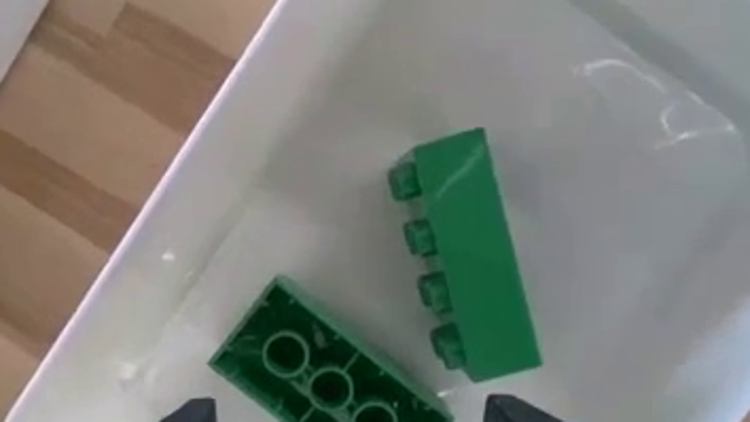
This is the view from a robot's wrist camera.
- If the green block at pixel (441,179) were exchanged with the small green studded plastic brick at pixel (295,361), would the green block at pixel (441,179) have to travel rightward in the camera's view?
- No
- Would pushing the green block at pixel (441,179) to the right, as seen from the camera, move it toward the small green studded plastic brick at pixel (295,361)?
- No
